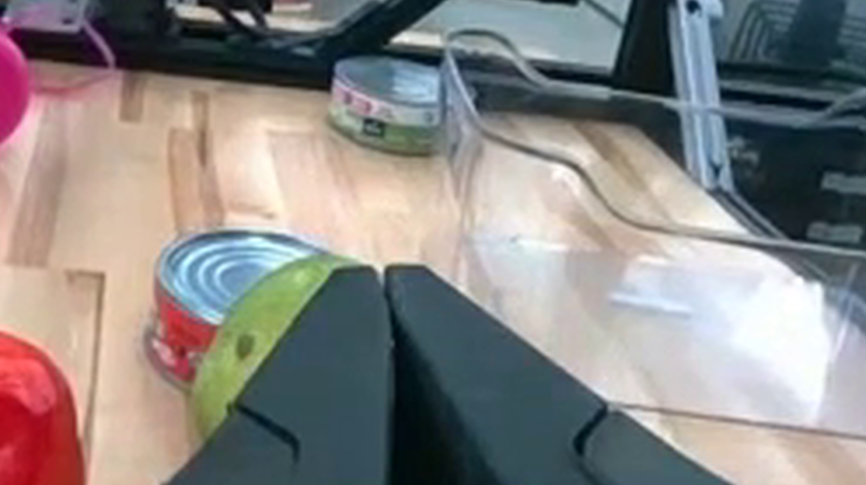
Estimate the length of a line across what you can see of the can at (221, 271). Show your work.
Real span ≈ 6.8 cm
Edges: (147, 346), (263, 230)
Span in the image = √((263 - 147)² + (346 - 230)²) = 164 px
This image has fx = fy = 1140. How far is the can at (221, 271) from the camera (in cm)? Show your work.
Distance from the camera = focal length · real span / span in the image = 1140 · 6.8 / 164 = 47.3 cm
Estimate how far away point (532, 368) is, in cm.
8.2
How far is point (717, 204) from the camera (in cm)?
68.7
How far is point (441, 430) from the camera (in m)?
0.079
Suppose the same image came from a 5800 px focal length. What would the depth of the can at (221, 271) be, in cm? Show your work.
Distance from the camera = focal length · real span / span in the image = 5800 · 6.8 / 164 = 240.5 cm
